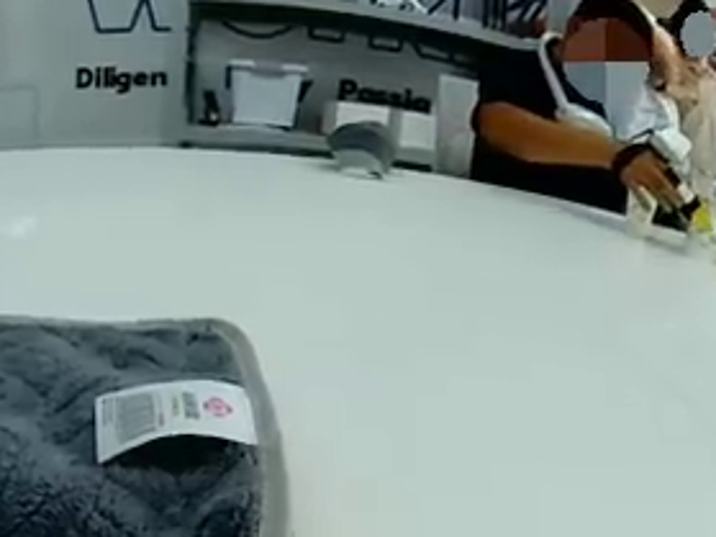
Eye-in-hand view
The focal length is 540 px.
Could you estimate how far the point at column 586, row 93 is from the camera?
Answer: It's roughly 1169 millimeters from the lens.
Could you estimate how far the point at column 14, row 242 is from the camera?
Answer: It's roughly 366 millimeters from the lens.
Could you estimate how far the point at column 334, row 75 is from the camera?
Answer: It's roughly 2541 millimeters from the lens.
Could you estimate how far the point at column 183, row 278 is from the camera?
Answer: It's roughly 336 millimeters from the lens.
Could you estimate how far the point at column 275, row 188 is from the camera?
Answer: It's roughly 670 millimeters from the lens.
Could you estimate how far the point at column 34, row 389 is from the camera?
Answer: It's roughly 167 millimeters from the lens.
